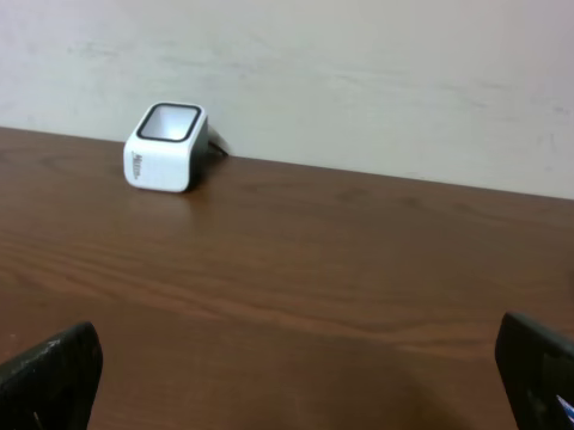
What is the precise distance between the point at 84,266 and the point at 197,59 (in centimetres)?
34.2

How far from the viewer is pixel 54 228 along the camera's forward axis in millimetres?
426

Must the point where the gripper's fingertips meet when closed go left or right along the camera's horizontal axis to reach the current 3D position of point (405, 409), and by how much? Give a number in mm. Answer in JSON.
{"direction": "right", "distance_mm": 82}

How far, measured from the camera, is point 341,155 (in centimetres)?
59.8

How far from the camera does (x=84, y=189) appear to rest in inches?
19.96

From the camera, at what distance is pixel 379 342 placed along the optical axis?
31.9 centimetres

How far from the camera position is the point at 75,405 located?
0.080 m

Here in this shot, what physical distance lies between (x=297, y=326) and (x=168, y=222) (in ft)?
0.687

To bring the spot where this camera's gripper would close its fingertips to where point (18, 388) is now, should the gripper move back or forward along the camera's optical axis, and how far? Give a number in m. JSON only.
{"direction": "back", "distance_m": 0.031}

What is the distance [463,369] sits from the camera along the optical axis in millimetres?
301

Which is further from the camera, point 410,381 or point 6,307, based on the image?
point 6,307

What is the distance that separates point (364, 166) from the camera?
0.600 m

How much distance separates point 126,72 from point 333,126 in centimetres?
32.7

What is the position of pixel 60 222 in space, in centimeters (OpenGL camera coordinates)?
(-25.6, -0.9, -43.9)

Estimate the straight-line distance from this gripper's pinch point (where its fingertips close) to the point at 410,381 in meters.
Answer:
0.234

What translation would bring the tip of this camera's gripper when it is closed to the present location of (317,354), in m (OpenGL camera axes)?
(0.023, -0.075, -0.211)

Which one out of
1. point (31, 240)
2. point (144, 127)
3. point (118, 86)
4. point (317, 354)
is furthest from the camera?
point (118, 86)

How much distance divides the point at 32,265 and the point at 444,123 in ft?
1.744

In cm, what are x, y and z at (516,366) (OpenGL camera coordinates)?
(5.3, -3.5, -8.9)

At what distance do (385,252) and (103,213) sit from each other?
331mm

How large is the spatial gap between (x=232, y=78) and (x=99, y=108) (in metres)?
0.234

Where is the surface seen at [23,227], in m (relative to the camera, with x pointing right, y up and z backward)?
(-0.288, -0.014, -0.425)

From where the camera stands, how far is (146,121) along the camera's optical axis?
52.1 centimetres

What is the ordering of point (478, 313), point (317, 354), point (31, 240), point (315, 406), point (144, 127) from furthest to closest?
point (144, 127) > point (31, 240) > point (478, 313) > point (317, 354) > point (315, 406)

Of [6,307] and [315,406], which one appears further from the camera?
[6,307]

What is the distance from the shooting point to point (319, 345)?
0.313m

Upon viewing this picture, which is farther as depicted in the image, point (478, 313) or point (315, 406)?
point (478, 313)
